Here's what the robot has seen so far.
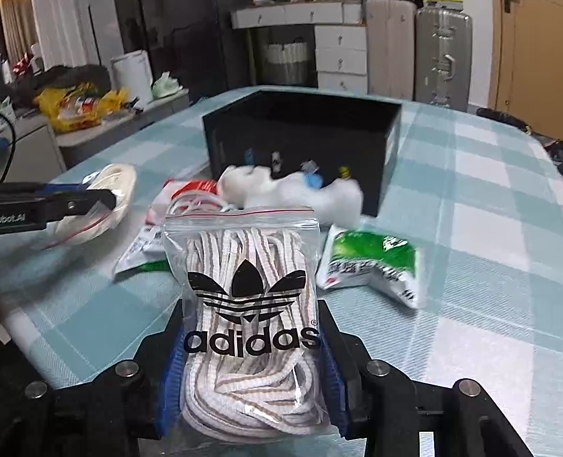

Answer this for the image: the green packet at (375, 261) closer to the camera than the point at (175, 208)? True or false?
true
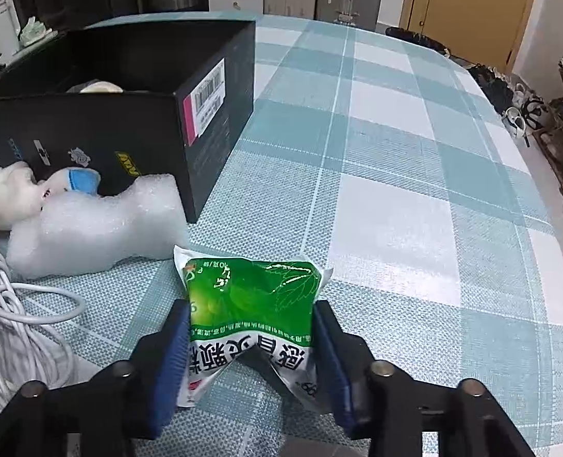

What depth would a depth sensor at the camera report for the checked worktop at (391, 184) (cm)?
19.4 cm
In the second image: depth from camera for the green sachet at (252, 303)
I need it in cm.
11.5 cm
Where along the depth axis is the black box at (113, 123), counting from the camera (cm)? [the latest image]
11.8 cm
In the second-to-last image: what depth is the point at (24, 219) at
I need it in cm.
13.9 cm
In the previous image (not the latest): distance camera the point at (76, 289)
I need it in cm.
20.9 cm
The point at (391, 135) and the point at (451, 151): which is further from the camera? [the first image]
the point at (451, 151)
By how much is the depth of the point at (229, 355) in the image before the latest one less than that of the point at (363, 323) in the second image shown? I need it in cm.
3.5 cm
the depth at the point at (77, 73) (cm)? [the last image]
21.0 cm
